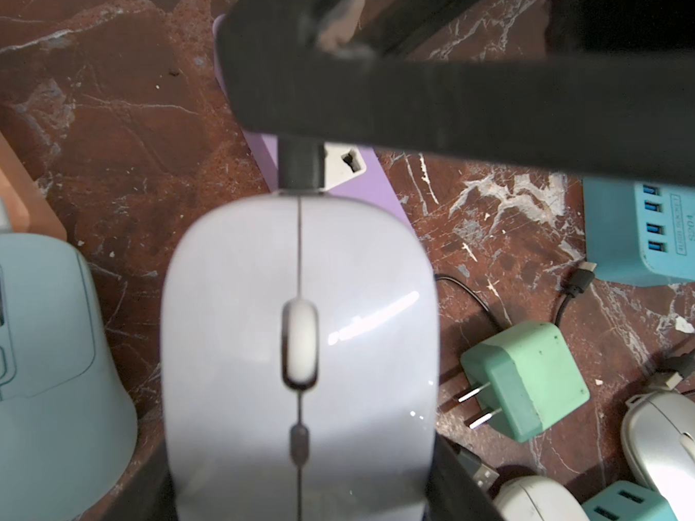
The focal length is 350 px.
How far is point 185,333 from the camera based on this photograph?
6.3 centimetres

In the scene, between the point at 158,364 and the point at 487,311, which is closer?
the point at 158,364

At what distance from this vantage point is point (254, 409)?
0.211 feet

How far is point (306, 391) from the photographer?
2.53 inches

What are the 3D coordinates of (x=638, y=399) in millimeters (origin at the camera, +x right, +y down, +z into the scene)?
(169, 76, 236)

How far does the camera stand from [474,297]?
0.22 m

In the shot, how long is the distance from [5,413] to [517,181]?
10.74 inches

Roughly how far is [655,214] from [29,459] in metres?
0.32

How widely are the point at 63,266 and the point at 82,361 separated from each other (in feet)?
0.11

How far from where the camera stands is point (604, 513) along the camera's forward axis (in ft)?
0.69

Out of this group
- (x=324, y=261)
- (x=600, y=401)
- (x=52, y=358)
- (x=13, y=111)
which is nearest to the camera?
(x=324, y=261)

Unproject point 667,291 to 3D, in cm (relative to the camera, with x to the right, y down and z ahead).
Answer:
(20.7, 1.8, 26.1)

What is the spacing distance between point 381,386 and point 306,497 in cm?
2.6

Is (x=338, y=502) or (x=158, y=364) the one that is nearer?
(x=338, y=502)

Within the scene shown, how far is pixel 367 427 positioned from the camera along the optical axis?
6.9cm

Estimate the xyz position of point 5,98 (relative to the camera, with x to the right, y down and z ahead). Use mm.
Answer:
(-173, -77, 151)

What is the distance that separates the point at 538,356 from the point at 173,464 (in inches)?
6.89

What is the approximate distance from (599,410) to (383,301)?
8.98 inches

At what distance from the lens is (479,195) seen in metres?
0.23

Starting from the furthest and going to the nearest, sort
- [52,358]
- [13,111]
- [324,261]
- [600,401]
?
1. [600,401]
2. [13,111]
3. [52,358]
4. [324,261]

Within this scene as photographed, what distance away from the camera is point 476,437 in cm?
20.4

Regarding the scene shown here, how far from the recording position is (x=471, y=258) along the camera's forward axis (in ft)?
0.72
